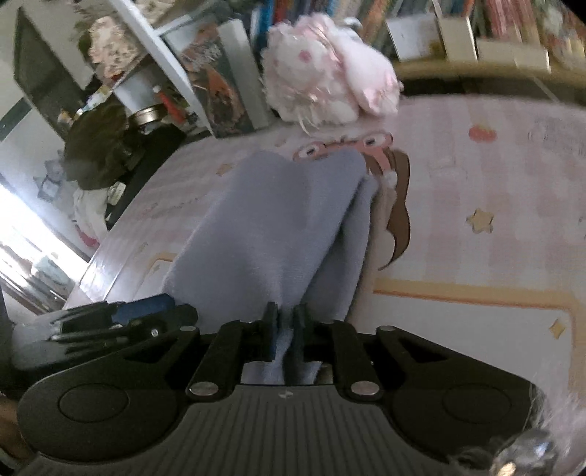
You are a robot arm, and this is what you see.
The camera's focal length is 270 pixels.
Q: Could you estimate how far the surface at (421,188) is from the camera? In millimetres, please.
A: Roughly 236 mm.
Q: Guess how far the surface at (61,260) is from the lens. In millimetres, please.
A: I'd say 2342 mm.
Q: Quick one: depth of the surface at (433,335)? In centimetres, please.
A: I'd estimate 15.7 cm.
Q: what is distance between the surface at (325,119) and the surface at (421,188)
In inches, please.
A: My estimate is 7.8 in.
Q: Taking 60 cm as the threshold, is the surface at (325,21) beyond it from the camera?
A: no
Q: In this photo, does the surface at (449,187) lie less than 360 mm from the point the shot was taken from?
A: yes
